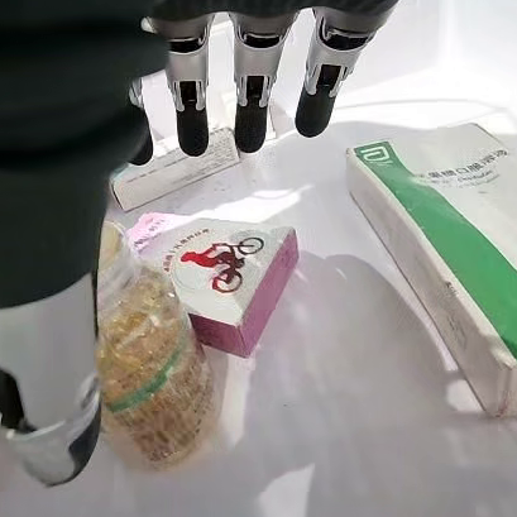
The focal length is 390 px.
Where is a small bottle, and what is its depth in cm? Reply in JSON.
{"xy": [145, 373], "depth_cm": 13.9}
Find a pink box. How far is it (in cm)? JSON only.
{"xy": [221, 274], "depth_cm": 19.9}
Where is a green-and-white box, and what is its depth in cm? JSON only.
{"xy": [475, 261], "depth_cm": 16.1}
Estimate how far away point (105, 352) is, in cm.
13.3
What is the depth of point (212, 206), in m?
0.304
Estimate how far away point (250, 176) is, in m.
0.329
